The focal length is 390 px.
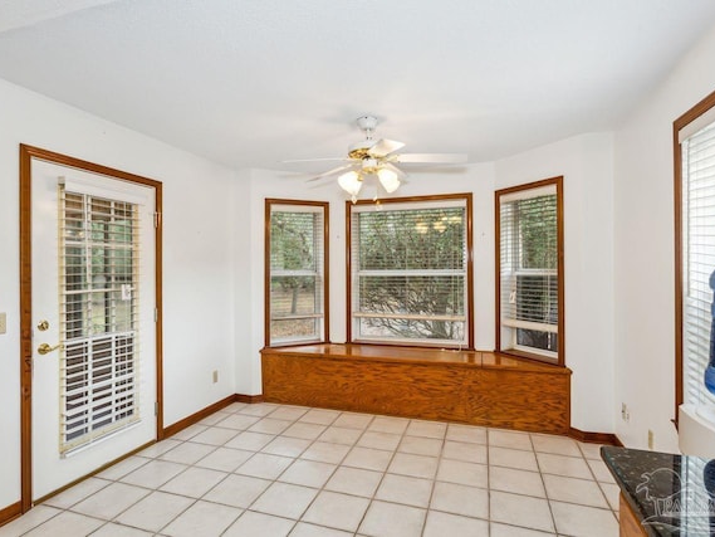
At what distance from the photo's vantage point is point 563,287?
3244mm

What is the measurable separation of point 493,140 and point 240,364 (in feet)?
10.4

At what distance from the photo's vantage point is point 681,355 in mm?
2062

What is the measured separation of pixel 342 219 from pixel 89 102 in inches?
96.5

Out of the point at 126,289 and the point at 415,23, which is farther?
the point at 126,289

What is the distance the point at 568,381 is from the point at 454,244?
5.20 ft

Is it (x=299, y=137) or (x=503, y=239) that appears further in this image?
(x=503, y=239)

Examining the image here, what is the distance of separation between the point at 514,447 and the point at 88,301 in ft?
10.6

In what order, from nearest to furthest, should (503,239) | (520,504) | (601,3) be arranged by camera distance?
(601,3), (520,504), (503,239)

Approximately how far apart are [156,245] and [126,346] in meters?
0.80

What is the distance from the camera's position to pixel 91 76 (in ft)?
6.80

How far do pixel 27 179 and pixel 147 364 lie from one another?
60.2 inches

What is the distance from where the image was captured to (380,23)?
1.65 meters

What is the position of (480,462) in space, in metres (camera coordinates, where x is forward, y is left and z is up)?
(2.80, -0.87, -1.37)

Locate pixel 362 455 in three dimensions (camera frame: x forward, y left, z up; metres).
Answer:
(2.89, -0.03, -1.38)

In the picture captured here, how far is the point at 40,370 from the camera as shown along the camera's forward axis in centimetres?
230

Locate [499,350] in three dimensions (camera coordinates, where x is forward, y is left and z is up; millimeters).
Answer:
(3770, -1345, -777)

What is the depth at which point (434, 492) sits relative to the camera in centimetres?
242

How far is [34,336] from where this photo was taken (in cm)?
226

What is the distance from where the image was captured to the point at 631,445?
108 inches

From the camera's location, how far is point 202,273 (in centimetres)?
363

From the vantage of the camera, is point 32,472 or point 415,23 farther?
point 32,472

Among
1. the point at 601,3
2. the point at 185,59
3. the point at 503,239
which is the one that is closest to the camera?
the point at 601,3
